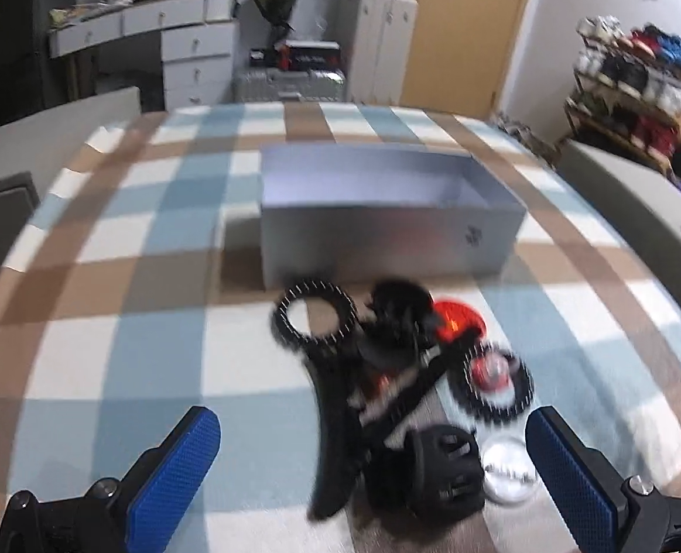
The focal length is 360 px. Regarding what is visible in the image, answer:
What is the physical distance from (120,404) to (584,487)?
206 mm

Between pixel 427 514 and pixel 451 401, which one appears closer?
pixel 427 514

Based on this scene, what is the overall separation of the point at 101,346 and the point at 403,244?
0.204 m

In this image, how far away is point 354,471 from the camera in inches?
5.69

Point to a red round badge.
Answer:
(458, 322)

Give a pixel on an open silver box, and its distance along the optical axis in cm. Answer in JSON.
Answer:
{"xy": [390, 236], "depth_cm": 22.2}

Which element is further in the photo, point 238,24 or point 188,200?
point 238,24

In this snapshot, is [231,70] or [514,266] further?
[231,70]

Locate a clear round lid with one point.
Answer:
[509,469]

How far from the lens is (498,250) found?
0.805ft

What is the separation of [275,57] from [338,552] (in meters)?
1.659

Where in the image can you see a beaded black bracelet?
(312, 320)

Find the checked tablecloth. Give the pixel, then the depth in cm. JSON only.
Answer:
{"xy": [96, 330], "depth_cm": 19.5}

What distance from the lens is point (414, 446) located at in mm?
129

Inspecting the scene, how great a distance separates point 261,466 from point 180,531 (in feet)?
0.169

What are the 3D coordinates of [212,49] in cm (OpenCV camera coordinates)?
(-60.3, -104.5, 133.9)

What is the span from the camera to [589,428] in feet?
0.551

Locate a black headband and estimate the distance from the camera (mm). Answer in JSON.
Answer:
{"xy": [334, 436], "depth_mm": 157}

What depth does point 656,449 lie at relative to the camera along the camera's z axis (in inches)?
5.95

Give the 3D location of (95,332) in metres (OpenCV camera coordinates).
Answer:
(-0.161, 0.032, 0.193)

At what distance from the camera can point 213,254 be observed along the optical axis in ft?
0.845

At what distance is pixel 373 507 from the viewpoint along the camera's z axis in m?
0.137

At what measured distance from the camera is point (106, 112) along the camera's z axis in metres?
0.440
